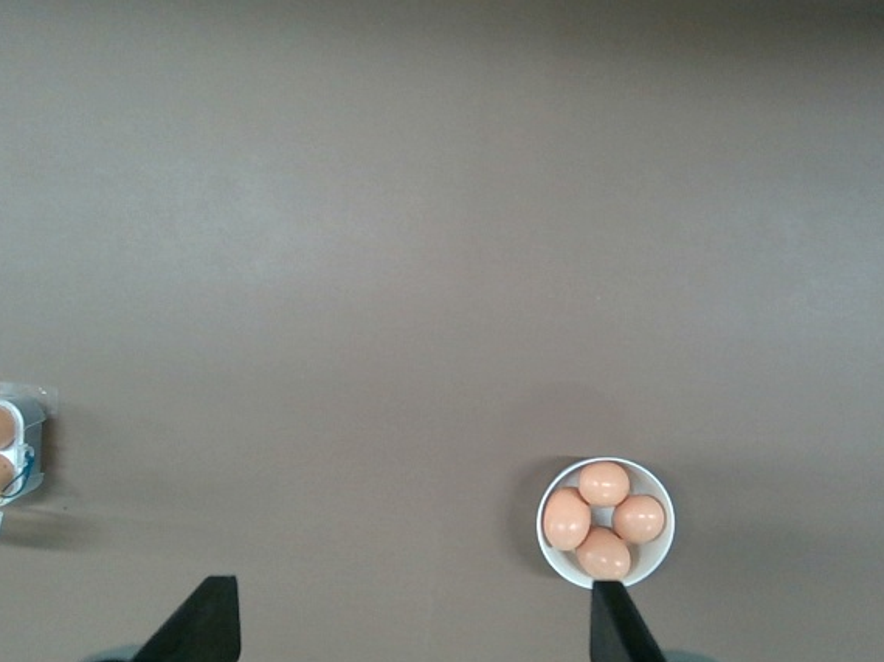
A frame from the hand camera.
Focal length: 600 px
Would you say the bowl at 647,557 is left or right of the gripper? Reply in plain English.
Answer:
The side of the gripper that the bowl at 647,557 is on is the right.
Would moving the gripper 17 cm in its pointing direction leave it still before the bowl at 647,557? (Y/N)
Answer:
Y
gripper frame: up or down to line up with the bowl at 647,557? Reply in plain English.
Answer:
For pointing at the bowl at 647,557, the required vertical shift in the gripper frame is down.
